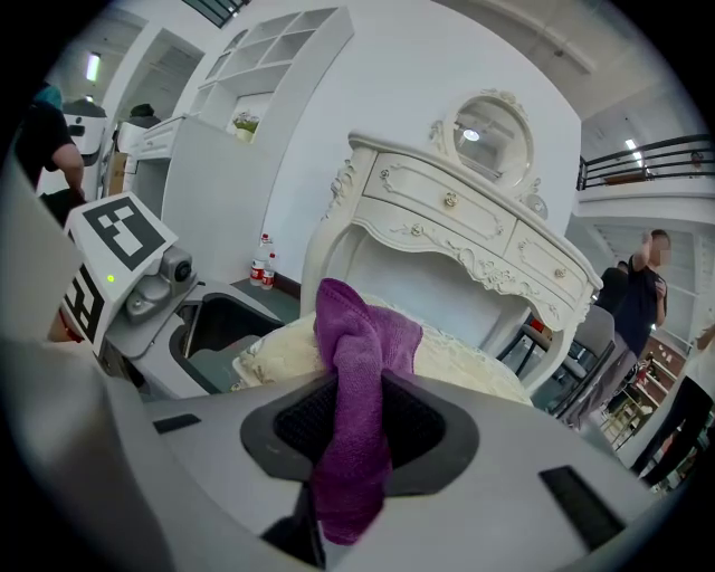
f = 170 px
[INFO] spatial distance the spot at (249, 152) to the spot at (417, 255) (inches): 37.7
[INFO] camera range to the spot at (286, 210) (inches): 33.9
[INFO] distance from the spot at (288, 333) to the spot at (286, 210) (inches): 36.7
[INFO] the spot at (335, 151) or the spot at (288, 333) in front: spot at (288, 333)
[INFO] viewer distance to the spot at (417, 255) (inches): 31.8
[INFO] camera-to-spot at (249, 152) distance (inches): 22.7
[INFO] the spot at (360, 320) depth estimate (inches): 4.6
